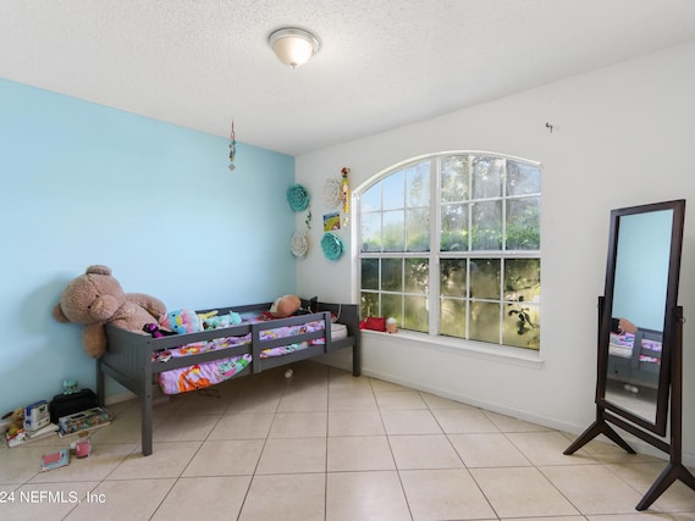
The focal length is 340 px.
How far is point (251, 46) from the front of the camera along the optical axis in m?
1.90

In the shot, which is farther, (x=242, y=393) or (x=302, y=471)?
(x=242, y=393)

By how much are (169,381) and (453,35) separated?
2.61 m

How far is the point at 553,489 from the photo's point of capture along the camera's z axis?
1645mm

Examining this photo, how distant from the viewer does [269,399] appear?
2.87 metres

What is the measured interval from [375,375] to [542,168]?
2291 millimetres

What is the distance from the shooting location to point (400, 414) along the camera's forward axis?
253 centimetres

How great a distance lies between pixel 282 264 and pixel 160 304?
4.49ft

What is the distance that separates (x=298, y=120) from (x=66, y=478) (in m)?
2.79

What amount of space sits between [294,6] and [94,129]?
6.58 feet

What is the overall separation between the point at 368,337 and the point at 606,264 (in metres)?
2.07

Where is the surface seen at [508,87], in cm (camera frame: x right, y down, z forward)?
(112, -120, 232)

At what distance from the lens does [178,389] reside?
2234 mm

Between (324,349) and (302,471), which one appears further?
(324,349)

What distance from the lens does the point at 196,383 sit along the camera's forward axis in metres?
2.31

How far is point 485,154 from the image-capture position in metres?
2.61

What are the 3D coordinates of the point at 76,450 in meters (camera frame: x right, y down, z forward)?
(-1.57, 1.11, 2.05)

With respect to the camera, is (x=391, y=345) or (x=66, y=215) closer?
(x=66, y=215)

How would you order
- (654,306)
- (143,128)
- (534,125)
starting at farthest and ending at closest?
(143,128), (534,125), (654,306)

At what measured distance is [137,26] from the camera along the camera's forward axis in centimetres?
176

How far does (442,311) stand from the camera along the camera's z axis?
9.86 feet

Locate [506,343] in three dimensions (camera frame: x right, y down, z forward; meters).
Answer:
(1.25, 0.65, 2.63)

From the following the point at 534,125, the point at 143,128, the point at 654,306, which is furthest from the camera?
the point at 143,128
